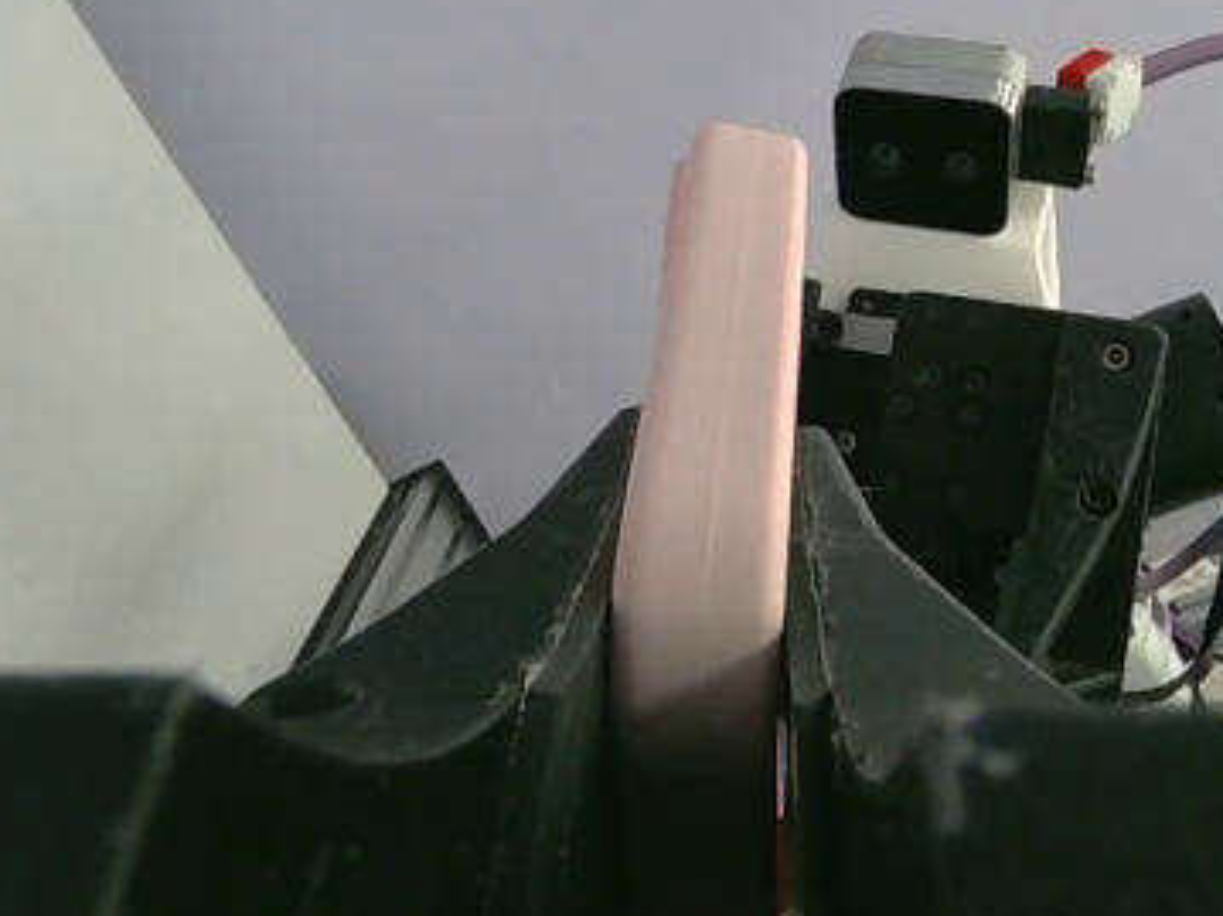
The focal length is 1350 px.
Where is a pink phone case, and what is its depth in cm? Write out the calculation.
Pixel: (713, 485)
Endpoints: (615, 608), (785, 615)
Span in the image = √((785 − 615)² + (615 − 608)²) = 170 px
Real span ≈ 1.2 cm
Distance = focal length × real span / span in the image = 1350 × 1.2 / 170 = 9.5 cm
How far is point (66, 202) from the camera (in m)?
0.645
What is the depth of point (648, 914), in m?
0.096
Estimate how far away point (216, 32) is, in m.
0.765
